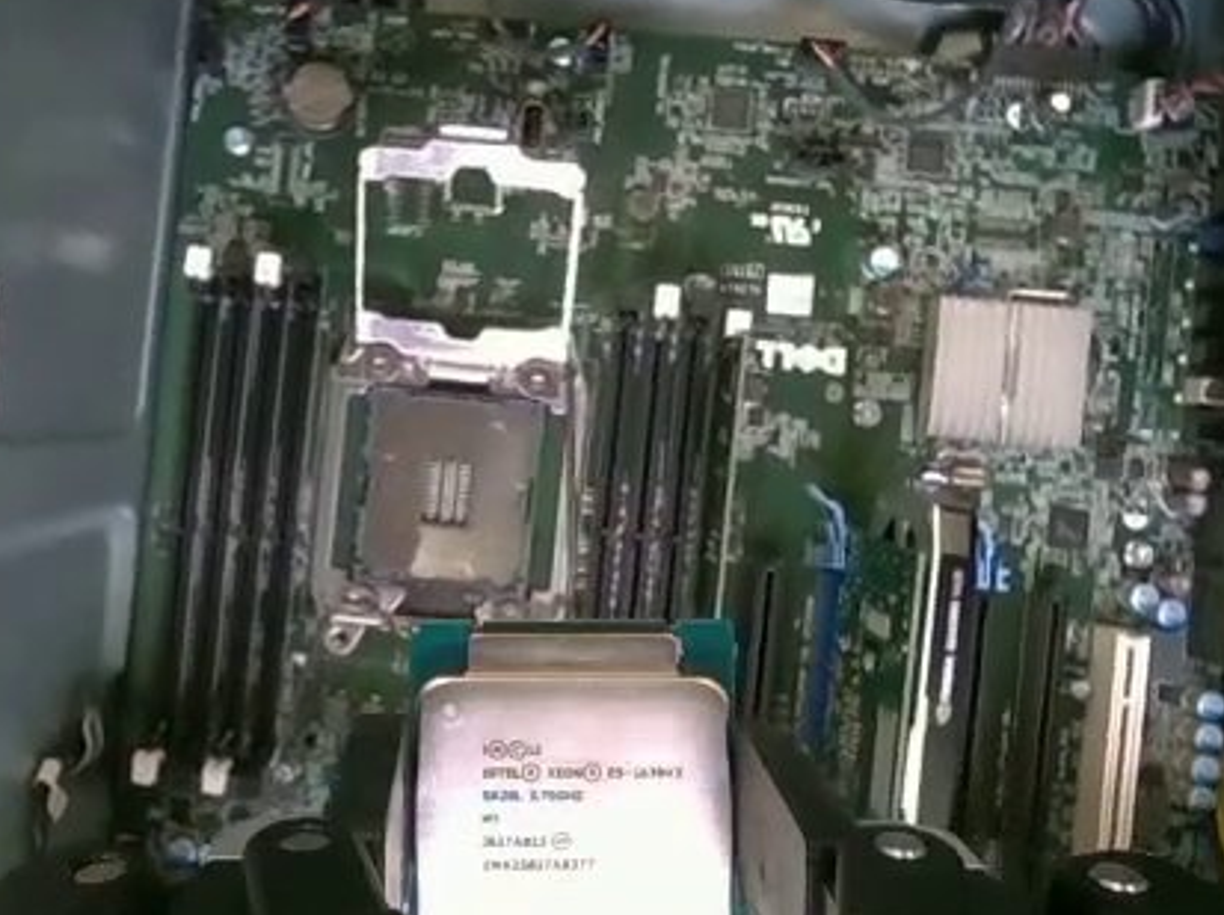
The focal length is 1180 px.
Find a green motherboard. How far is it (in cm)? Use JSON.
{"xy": [585, 324], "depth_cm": 34.7}
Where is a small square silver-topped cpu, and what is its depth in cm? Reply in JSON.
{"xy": [573, 848], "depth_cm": 15.2}
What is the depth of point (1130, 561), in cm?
34.0
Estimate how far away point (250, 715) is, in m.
0.348
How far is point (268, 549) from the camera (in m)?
0.349
